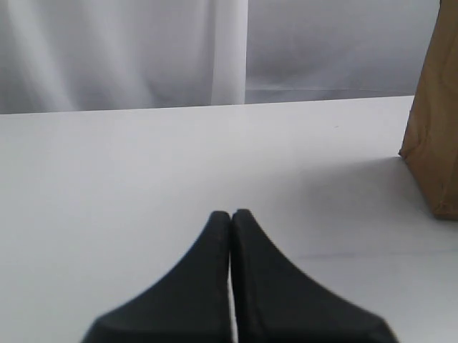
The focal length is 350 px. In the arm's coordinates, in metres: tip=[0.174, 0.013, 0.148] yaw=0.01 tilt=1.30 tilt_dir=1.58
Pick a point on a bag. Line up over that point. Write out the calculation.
Bag: at (436, 128)
Going straight down, the gripper lands: below the image
Error right in the image ~ 0.224 m
Error up in the image ~ 0.251 m
Image right, in the arm's axes = (cos(yaw), sin(yaw)) = (cos(0.01), sin(0.01)) = (1.000, 0.010)
Image up, in the arm's axes = (-sin(yaw), cos(yaw)) = (-0.010, 1.000)
Move = error right * image right + error up * image up = 0.224 * (1.000, 0.010) + 0.251 * (-0.010, 1.000) = (0.221, 0.253) m
New position = tip + move = (0.174, 0.013) + (0.221, 0.253) = (0.395, 0.266) m
Distance to move = sqrt(0.221**2 + 0.253**2) = 0.336 m
Already lined up (within 0.02 m)? 0.336 >= 0.02, so no
